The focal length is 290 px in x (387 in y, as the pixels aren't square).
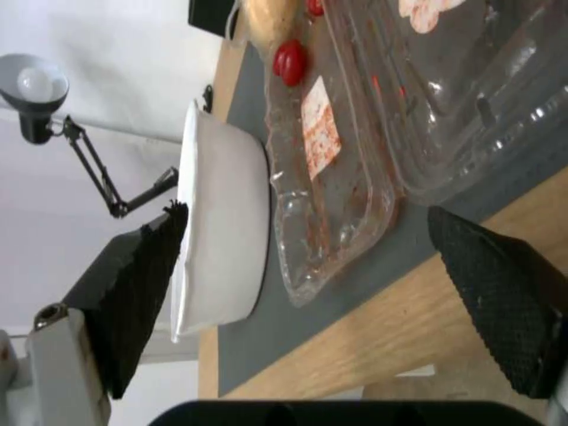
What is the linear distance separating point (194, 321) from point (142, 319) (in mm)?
224

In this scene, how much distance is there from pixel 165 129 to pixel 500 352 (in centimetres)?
111.2

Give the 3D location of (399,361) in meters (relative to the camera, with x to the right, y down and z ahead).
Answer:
(0.062, 0.061, 0.157)

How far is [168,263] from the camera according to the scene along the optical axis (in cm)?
11.2

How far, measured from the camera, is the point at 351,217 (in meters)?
0.187

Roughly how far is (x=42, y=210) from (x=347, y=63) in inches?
44.29

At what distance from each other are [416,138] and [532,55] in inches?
2.02

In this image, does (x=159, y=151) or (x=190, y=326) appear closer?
(x=190, y=326)

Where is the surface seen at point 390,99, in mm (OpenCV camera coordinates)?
(57, -47, 156)

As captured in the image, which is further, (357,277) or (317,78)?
(317,78)

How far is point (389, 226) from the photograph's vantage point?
6.62 inches

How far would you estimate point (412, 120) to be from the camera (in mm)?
152

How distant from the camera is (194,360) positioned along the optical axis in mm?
941

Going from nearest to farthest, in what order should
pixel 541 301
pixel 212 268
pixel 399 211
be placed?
pixel 541 301
pixel 399 211
pixel 212 268

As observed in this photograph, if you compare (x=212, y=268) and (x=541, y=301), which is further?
(x=212, y=268)

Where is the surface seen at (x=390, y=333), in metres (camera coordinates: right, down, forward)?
(0.060, 0.051, 0.164)

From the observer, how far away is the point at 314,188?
0.216 metres

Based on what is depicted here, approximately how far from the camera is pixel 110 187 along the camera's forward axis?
875mm

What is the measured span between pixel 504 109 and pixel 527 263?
0.059 metres

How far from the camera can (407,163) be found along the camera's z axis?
15.3 cm

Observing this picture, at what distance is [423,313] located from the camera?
14.5 cm

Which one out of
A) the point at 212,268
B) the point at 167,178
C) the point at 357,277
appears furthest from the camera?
the point at 167,178

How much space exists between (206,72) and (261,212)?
0.698 metres
